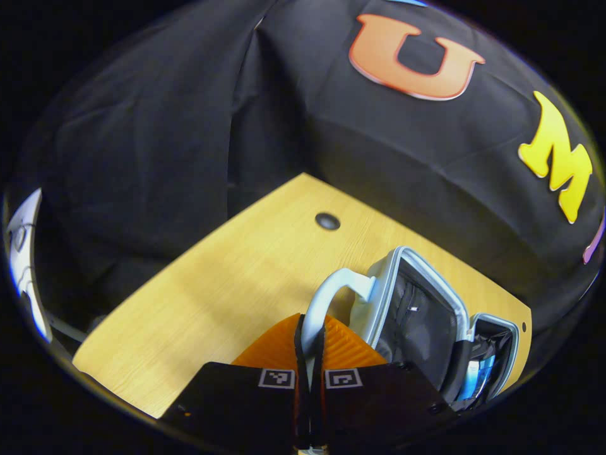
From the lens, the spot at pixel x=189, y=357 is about 0.13 m away.
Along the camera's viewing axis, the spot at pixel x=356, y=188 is 0.46 m out.
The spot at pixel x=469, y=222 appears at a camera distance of 0.36 m.
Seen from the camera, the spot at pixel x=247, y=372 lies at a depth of 0.05 m.
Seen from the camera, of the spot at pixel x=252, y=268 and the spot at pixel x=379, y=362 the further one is the spot at pixel x=252, y=268.
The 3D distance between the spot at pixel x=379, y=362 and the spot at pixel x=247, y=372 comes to 0.06 m.
